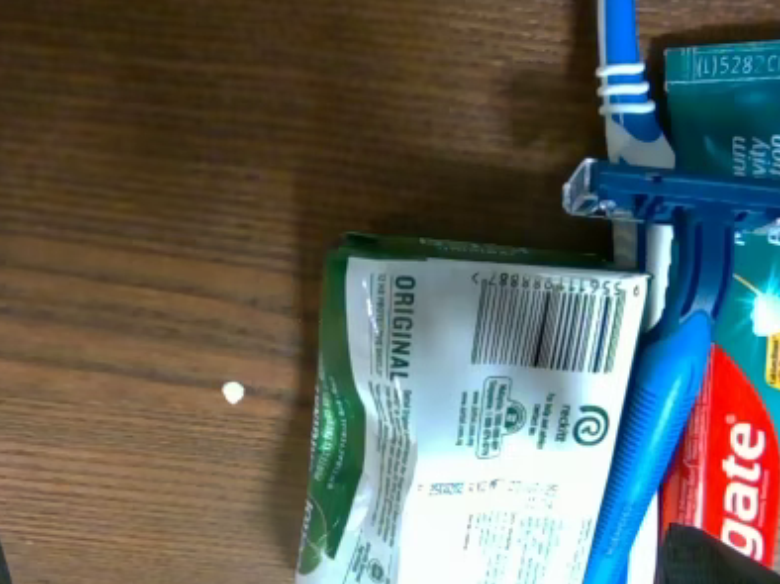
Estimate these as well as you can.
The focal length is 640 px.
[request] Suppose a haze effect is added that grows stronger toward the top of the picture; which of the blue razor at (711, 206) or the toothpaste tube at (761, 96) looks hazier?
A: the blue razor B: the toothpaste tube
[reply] B
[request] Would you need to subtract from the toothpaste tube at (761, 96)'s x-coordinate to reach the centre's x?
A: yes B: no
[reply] A
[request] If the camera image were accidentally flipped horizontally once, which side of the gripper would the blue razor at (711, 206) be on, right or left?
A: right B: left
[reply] B
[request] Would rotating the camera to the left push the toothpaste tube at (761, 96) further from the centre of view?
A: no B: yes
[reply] B
